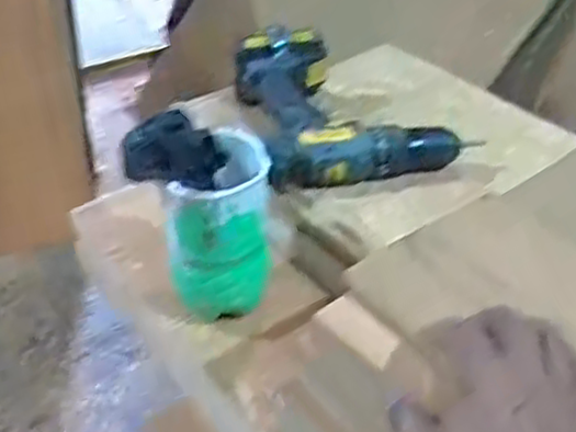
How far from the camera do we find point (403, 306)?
0.50 metres

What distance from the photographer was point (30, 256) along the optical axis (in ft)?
5.44

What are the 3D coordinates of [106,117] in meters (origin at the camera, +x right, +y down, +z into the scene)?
(-0.520, -0.283, 2.280)

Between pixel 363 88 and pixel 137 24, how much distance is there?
1.82 meters

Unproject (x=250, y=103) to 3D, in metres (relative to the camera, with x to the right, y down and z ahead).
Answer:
(-0.040, -0.122, 0.856)

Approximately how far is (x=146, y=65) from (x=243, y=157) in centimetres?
171.0

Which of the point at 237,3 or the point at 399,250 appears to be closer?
the point at 399,250

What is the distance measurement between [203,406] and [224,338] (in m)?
0.06

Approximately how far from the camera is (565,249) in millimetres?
534

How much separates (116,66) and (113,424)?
1152 millimetres

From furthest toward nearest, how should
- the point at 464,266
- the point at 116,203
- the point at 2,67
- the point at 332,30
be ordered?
the point at 332,30 > the point at 2,67 > the point at 116,203 > the point at 464,266

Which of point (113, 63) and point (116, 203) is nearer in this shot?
point (116, 203)

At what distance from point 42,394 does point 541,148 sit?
1.15 m

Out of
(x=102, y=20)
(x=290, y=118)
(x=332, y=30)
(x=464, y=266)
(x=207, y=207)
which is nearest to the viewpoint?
(x=464, y=266)

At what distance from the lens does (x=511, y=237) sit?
0.54 meters

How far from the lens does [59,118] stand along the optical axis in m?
1.66

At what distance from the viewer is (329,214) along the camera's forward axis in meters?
0.74

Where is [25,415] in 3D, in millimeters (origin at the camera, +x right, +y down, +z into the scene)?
(-504, 383, 1529)

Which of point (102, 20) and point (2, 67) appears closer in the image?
point (2, 67)

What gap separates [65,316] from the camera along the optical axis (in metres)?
1.68

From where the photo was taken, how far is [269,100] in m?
0.85

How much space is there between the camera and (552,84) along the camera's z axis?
1.67 metres

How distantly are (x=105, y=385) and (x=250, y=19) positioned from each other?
3.133 ft
